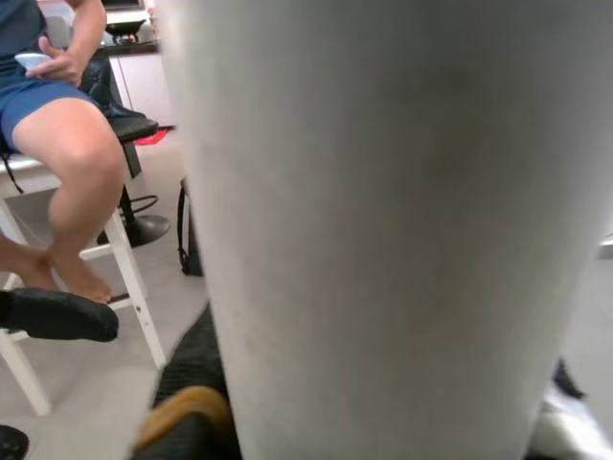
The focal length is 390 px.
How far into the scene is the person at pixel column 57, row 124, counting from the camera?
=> 88.2 cm.
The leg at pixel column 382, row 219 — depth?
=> It's roughly 5.2 cm from the lens.
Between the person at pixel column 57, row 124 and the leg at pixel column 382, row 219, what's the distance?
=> Just about 103.6 cm.
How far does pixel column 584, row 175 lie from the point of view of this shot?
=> It's 5.1 cm away.
